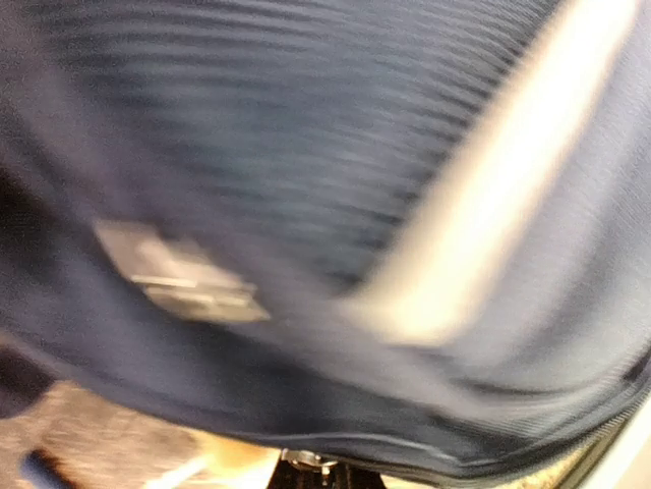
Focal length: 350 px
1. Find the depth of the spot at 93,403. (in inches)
3.9
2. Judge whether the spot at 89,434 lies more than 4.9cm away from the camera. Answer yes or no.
yes
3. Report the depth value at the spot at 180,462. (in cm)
10.7
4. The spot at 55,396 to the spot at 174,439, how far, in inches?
1.9
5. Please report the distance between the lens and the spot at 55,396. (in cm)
9.5
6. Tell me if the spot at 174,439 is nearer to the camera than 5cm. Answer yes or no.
no
